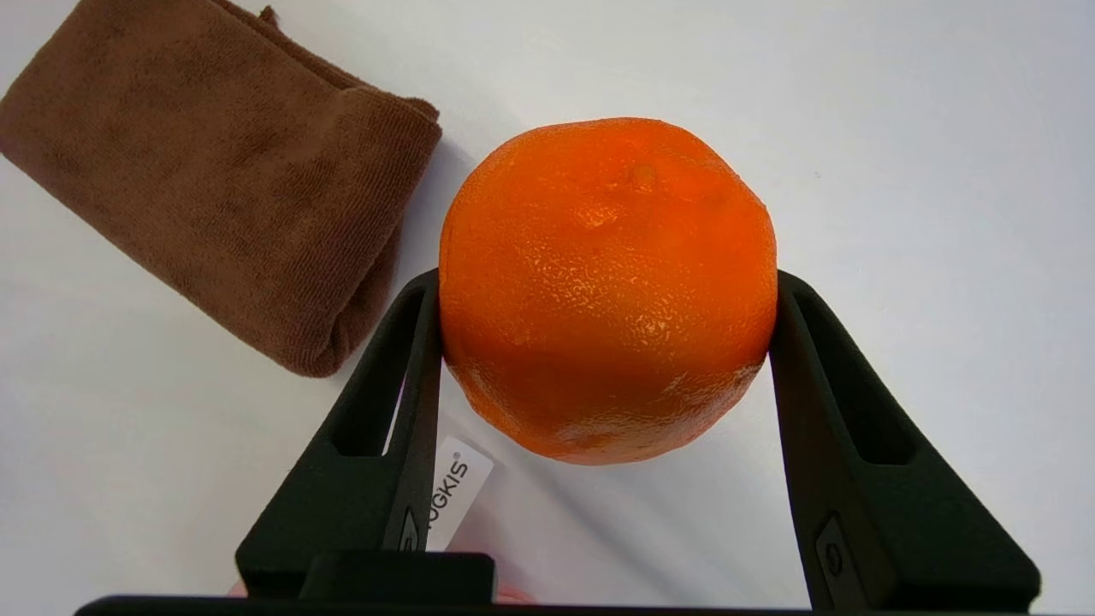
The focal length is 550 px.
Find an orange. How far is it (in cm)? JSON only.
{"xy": [606, 296], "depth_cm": 9.5}
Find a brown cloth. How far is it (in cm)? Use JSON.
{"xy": [237, 161], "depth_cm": 18.8}
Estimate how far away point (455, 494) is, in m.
0.18
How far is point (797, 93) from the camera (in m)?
0.22
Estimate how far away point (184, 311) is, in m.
0.23
